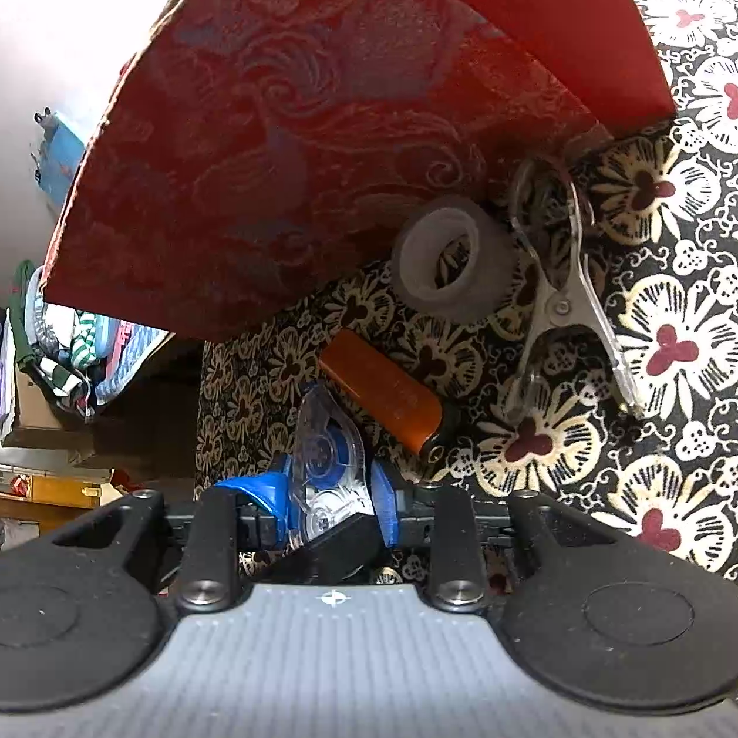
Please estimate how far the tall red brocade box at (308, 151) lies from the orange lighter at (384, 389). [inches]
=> 3.3 in
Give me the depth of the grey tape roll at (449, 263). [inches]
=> 5.9 in
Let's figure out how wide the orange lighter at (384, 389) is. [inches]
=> 0.8 in
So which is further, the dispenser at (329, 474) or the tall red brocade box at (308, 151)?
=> the dispenser
